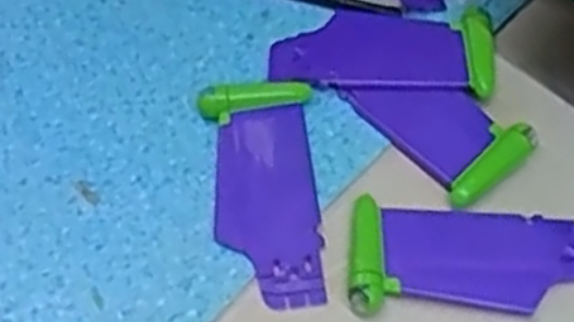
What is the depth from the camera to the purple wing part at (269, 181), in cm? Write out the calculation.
Opposite edges: (254, 82), (272, 309)
Physical size parallel to the image plane ≈ 8.4 cm
Size in the image = √((272 - 254)² + (309 - 82)²) = 228 px
Focal length ≈ 970 px
Distance from the camera = focal length · physical size / size in the image = 970 · 8.4 / 228 = 35.7 cm
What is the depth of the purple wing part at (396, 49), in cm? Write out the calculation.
Opposite edges: (271, 46), (494, 61)
Physical size parallel to the image plane ≈ 9.2 cm
Size in the image = √((494 - 271)² + (61 - 46)²) = 224 px
Distance from the camera = focal length · physical size / size in the image = 970 · 9.2 / 224 = 39.8 cm
